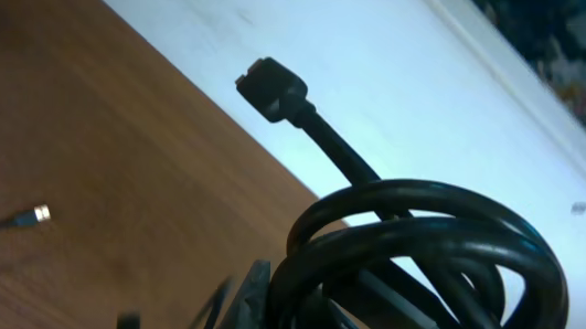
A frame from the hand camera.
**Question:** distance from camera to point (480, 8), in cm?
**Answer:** 44.5

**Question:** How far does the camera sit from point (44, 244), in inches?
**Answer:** 15.5

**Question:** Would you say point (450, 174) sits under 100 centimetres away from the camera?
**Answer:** Yes

